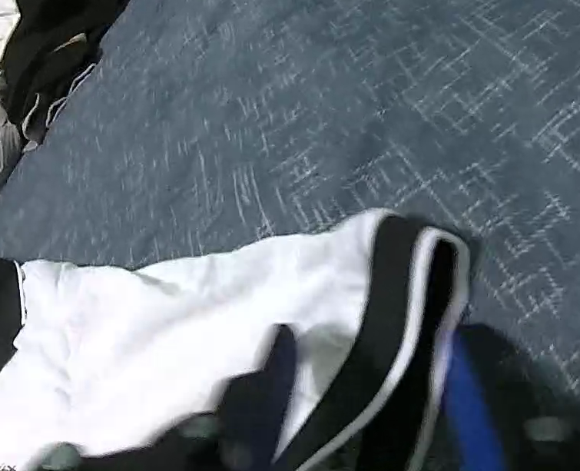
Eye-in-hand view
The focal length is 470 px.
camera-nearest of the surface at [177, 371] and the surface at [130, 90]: the surface at [177, 371]
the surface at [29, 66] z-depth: 41.6 centimetres
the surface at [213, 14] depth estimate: 29.6 centimetres
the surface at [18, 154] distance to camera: 45.1 centimetres
